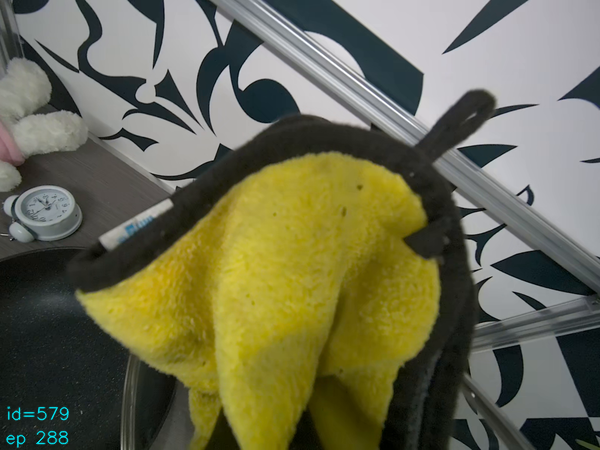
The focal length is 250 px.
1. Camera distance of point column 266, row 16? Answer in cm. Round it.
34 centimetres
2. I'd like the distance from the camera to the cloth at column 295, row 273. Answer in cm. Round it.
7 centimetres
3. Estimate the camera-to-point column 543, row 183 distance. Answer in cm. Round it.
40 centimetres
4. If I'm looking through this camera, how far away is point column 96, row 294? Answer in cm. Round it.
6 centimetres
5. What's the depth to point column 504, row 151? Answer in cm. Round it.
39 centimetres
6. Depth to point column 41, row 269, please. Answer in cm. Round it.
33 centimetres
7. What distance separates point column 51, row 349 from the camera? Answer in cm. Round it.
33 centimetres
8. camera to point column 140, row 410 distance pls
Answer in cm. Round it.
15 centimetres
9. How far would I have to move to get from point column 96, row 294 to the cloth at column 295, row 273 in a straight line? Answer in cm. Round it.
5 centimetres
